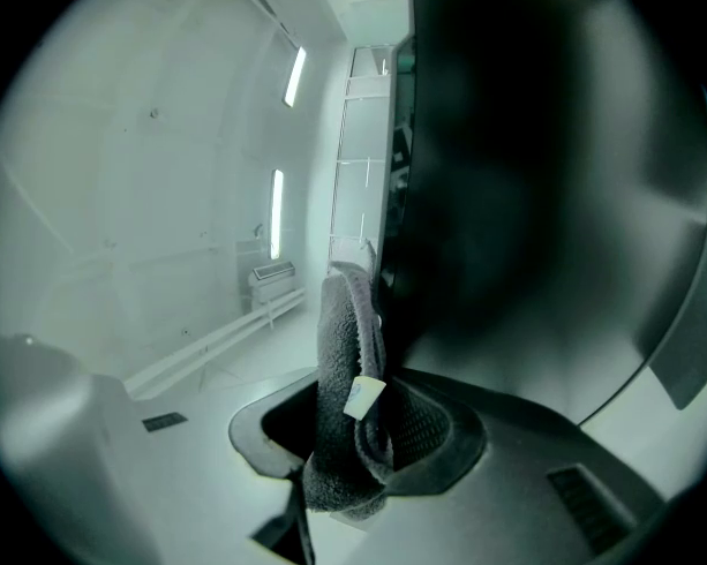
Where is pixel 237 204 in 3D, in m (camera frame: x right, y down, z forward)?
(-1.742, -1.160, 2.202)

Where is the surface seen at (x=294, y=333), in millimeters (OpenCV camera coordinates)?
(-887, 774, 2503)

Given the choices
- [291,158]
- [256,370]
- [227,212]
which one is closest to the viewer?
[256,370]

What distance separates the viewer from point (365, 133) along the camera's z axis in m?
2.157

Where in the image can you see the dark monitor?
[540, 196]

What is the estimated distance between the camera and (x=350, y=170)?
238.8 cm

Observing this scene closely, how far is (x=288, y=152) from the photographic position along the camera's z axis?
8.253 feet

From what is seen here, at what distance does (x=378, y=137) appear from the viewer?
6.974 ft

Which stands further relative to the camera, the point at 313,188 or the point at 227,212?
the point at 313,188

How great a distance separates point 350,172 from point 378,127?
0.832 meters

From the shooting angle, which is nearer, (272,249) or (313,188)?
(272,249)

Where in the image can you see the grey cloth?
[341,369]

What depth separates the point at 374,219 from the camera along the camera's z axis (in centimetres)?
251.1

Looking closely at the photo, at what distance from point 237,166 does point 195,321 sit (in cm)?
225.8

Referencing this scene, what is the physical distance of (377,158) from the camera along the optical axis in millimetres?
2227

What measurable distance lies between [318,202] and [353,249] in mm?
964

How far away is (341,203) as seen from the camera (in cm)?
256.9

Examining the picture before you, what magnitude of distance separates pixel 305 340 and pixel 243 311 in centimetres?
119.2

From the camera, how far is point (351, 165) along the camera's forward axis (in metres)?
2.362
